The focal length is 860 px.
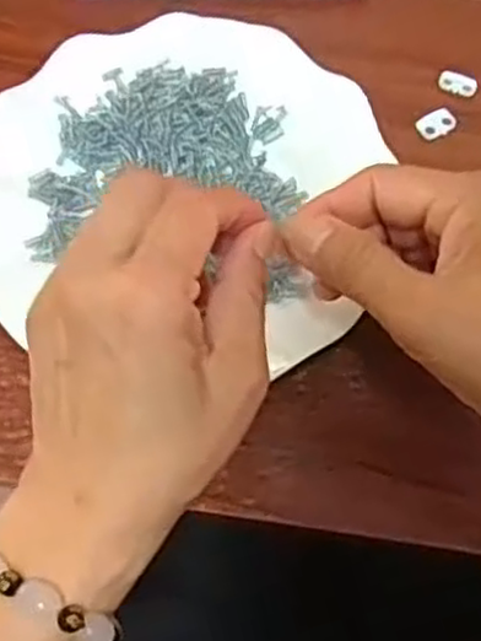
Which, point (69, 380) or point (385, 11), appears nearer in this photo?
point (69, 380)

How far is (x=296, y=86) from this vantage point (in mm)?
404

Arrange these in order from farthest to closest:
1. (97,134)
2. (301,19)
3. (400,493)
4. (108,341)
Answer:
(301,19) → (97,134) → (400,493) → (108,341)

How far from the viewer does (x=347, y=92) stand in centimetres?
39.7

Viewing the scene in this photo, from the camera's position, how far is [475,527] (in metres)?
0.344

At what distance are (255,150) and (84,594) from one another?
0.221 metres

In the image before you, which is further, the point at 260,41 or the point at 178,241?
the point at 260,41

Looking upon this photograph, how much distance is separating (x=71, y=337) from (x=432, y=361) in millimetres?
116

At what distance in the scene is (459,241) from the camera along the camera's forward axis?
284 mm

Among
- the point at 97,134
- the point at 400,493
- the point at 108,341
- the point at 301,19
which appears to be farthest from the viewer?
the point at 301,19

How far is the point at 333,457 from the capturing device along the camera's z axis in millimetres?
352

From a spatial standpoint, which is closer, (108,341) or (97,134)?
(108,341)

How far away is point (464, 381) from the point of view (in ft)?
0.902

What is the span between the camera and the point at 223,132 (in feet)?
1.316

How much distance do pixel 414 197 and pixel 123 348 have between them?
0.119m

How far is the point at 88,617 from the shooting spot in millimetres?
264

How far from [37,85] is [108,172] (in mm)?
54

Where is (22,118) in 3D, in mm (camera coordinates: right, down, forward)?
(-100, -92, 392)

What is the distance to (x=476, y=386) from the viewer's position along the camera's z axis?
10.76 inches

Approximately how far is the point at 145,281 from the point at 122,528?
7.8cm

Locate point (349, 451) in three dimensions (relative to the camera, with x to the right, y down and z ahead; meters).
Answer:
(0.045, 0.054, 0.352)

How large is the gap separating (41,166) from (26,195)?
0.65 inches

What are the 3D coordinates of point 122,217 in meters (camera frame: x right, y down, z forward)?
(-0.038, -0.033, 0.277)
